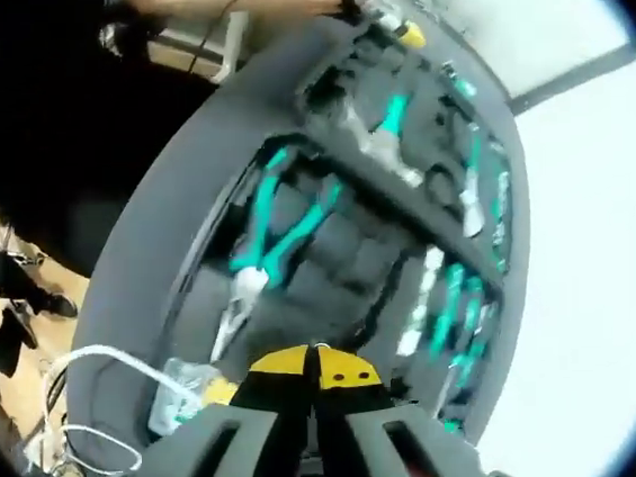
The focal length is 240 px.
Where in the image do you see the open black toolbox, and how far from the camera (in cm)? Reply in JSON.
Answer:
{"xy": [334, 254], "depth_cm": 17.2}

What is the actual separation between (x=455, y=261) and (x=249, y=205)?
21.6 centimetres

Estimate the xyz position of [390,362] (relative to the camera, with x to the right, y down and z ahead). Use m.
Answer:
(0.062, 0.107, 0.179)

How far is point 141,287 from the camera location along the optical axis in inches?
5.59

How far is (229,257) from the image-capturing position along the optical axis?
5.74 inches

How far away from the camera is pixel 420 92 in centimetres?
24.6

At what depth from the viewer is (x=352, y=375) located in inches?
3.14

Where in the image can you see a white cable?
(100, 350)

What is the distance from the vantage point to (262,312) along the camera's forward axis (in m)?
0.148

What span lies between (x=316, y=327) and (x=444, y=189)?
0.645 feet

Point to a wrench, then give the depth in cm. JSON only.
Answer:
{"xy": [384, 131], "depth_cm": 20.8}

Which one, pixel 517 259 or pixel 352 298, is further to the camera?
pixel 517 259

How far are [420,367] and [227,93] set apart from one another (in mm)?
326

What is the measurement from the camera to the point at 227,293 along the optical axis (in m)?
0.141

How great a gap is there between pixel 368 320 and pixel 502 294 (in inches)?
9.49

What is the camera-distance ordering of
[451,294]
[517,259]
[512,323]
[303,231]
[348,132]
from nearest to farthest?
[303,231] → [348,132] → [451,294] → [512,323] → [517,259]

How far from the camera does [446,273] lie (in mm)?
219

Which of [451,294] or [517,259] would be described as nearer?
[451,294]

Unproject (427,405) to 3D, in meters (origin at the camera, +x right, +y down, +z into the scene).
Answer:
(0.118, 0.180, 0.190)

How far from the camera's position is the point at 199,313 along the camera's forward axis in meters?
0.131
